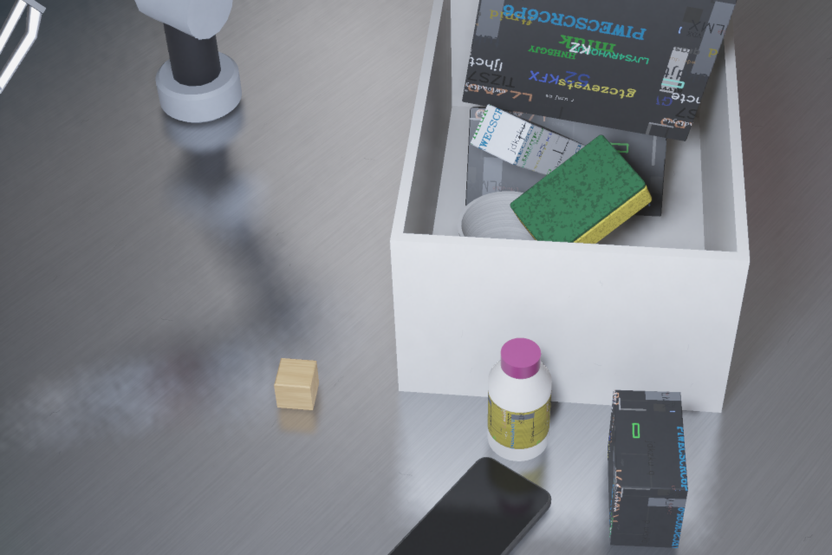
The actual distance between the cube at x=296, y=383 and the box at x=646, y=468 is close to 0.292m.
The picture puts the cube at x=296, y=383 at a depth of 1.147m.
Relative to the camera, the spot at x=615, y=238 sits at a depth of 1.293m.
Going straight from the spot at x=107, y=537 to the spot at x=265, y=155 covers 0.449m.
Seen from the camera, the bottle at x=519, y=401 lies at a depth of 1.073m.
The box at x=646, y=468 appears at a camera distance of 1.024m.
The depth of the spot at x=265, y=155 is 1.393m.
